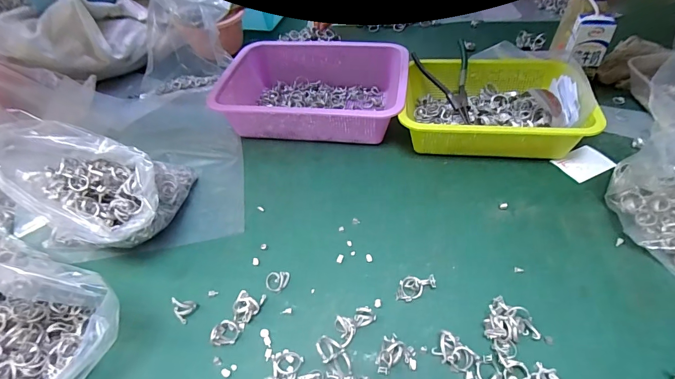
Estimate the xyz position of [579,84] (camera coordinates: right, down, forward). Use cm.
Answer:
(35.1, -15.3, 54.3)

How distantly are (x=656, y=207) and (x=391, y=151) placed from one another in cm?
33.7

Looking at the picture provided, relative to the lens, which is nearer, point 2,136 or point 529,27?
point 2,136

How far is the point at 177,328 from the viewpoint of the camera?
0.396 meters

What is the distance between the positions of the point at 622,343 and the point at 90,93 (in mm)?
866

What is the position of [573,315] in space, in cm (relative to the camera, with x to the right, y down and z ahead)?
(23.9, 12.8, 37.9)

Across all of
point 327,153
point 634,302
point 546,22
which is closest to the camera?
point 634,302

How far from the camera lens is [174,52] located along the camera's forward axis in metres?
0.759

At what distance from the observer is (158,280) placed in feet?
1.448

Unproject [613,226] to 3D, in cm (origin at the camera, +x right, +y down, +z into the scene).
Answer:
(33.2, 4.4, 44.9)

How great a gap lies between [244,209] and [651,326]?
475 millimetres

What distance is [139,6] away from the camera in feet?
2.551

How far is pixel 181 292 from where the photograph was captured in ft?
1.403

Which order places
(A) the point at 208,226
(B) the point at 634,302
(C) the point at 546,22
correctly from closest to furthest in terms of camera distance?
(B) the point at 634,302, (A) the point at 208,226, (C) the point at 546,22

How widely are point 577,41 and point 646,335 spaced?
47.7 centimetres

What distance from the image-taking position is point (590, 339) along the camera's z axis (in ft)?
1.188

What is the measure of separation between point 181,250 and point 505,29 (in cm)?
78.7

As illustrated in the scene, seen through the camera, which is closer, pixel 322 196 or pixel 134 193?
pixel 134 193

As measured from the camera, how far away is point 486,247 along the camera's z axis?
44.7 cm

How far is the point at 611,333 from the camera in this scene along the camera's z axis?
366mm

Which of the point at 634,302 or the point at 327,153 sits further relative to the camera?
the point at 327,153

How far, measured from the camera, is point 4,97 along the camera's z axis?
0.554 metres

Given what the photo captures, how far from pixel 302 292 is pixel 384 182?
201mm
